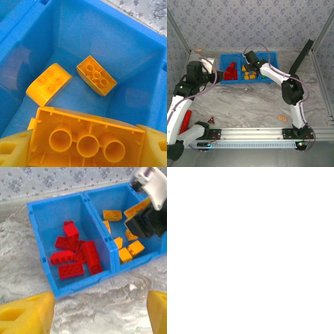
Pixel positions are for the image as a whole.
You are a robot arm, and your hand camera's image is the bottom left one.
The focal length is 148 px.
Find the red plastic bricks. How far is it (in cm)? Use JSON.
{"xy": [70, 270], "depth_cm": 38.8}
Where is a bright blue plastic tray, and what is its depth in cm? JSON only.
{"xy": [51, 200], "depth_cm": 38.5}
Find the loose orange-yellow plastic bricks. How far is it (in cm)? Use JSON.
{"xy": [125, 254], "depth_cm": 41.4}
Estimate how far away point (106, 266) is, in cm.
37.3
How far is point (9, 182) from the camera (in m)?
0.494
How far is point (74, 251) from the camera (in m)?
0.422
